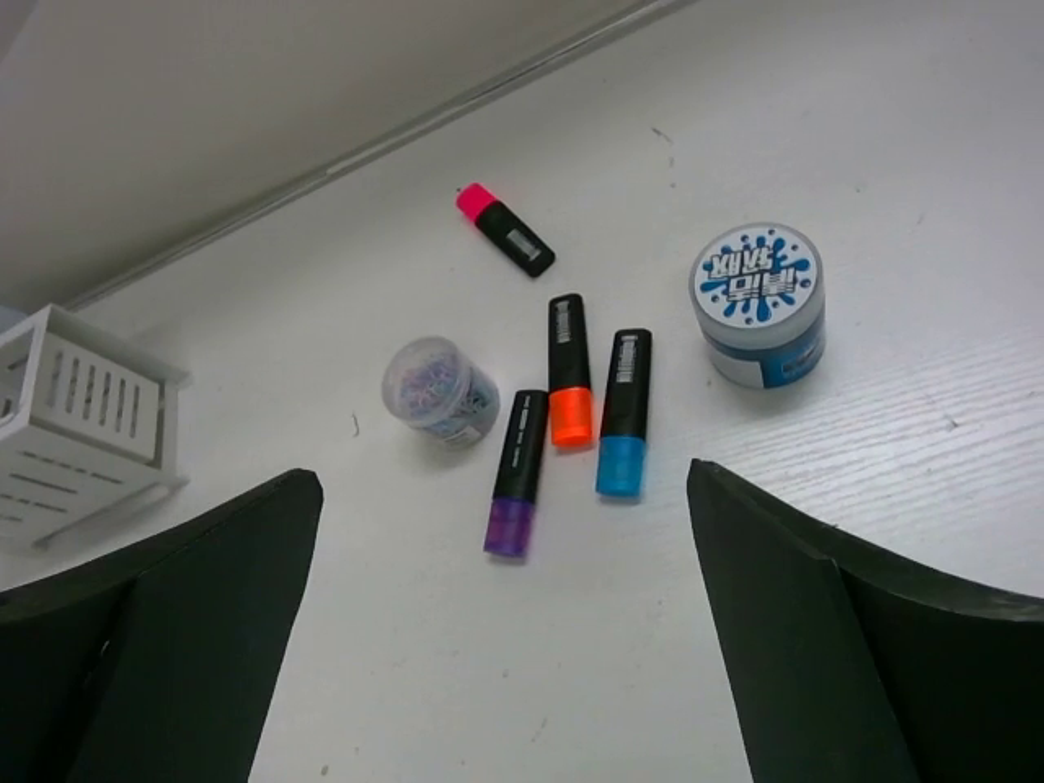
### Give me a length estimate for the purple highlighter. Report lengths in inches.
The longest visible dimension of the purple highlighter is 4.1 inches.

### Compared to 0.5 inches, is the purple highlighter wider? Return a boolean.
True

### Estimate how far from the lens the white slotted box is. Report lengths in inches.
The white slotted box appears at a camera distance of 18.7 inches.

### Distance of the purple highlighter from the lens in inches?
From the lens, the purple highlighter is about 15.2 inches away.

